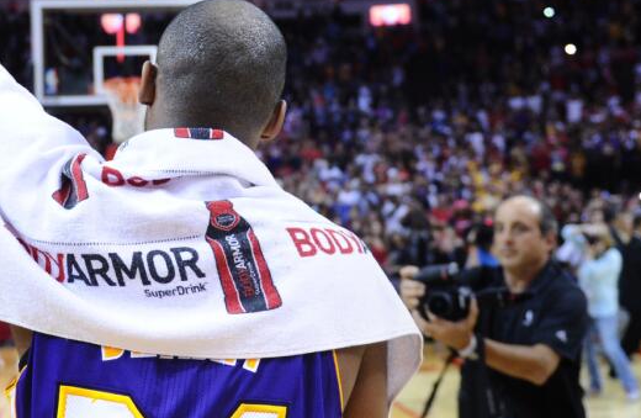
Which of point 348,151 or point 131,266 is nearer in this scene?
point 131,266

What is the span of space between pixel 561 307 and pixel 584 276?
22.7 ft

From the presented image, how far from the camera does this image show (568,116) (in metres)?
23.1

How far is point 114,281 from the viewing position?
1.27m

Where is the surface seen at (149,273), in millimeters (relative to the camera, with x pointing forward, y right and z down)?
(1280, -218, 82)

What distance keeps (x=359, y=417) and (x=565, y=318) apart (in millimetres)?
2690

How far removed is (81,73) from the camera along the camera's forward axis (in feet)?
32.4

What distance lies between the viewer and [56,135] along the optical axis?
4.40 feet

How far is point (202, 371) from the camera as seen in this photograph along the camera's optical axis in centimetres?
128

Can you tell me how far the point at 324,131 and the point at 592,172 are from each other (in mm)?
6245

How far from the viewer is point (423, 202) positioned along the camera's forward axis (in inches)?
696

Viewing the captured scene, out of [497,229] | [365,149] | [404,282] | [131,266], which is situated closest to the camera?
[131,266]

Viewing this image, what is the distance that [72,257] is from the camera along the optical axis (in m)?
1.27

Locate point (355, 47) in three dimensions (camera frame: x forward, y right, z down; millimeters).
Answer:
(27656, 921, -4378)

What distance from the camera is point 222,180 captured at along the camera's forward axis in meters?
1.36

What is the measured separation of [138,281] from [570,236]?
10.9m

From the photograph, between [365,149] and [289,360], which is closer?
[289,360]

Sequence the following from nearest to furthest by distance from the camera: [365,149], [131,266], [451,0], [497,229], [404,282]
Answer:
[131,266], [404,282], [497,229], [365,149], [451,0]

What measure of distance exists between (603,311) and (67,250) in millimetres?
10306

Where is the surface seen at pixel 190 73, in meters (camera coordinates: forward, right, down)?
(1.46, -0.19, -0.20)

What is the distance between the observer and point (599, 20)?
27174mm

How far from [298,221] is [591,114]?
22.8 meters

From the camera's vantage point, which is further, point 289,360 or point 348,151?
point 348,151
